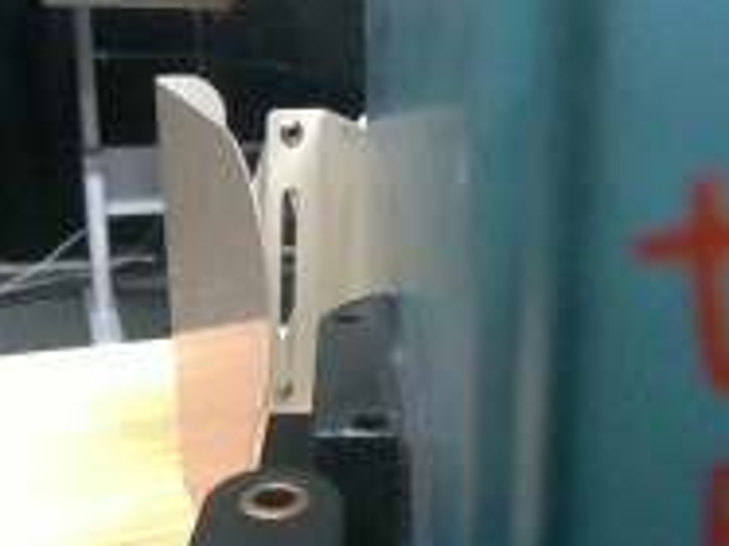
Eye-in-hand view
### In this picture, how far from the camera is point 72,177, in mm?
2054 millimeters

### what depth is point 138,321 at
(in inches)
77.4 inches

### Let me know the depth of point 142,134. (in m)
1.927 meters

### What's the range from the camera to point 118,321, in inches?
74.4 inches

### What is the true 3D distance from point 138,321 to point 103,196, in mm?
307 millimeters

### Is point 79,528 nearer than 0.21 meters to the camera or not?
nope

